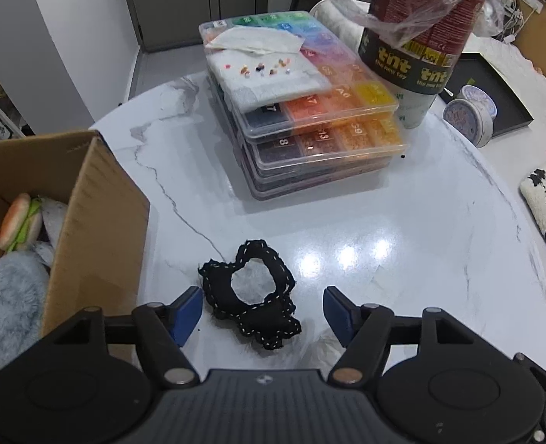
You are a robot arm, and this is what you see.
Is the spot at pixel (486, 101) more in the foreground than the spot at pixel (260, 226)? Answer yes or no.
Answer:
no
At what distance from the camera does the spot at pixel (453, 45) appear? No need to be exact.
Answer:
~175 millimeters
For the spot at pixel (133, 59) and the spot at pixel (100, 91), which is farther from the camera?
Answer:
the spot at pixel (133, 59)
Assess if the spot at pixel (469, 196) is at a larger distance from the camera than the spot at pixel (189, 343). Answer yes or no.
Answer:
yes
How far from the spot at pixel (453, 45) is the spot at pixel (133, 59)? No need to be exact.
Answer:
~1630 millimeters
